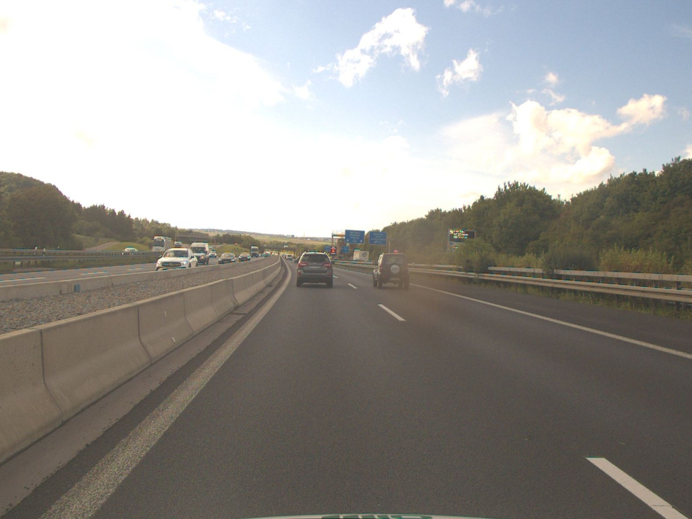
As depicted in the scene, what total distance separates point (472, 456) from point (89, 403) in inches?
155

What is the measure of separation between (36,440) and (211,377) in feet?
10.7

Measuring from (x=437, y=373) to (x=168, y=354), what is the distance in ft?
14.0

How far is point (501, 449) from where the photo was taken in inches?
225

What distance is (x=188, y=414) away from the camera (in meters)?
6.80

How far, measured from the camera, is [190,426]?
251 inches

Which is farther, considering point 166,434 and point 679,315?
point 679,315

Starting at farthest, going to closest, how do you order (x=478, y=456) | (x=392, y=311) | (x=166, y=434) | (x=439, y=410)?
(x=392, y=311)
(x=439, y=410)
(x=166, y=434)
(x=478, y=456)

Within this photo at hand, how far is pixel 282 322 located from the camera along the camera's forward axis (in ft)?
53.8

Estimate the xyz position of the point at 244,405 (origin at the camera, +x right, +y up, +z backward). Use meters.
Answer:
(-1.07, -1.46, -7.30)

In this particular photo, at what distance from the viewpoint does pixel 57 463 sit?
5297 millimetres

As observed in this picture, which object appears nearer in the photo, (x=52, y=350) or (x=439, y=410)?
(x=52, y=350)

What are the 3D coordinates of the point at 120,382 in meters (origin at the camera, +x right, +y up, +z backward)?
(-2.65, -1.38, -8.20)

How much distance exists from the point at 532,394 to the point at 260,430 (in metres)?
3.39

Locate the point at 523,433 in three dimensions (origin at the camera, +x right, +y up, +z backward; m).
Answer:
(1.56, -1.46, -6.15)

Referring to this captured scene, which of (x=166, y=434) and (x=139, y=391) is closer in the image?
(x=166, y=434)

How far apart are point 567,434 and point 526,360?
4598mm

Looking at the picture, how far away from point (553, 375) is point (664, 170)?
75.4 meters

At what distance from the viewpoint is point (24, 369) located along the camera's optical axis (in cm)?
593

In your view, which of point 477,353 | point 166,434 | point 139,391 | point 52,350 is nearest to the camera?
point 166,434

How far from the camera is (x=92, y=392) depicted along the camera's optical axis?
7.24 meters

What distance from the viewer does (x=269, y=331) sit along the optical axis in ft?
47.7

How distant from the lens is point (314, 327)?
15.3m
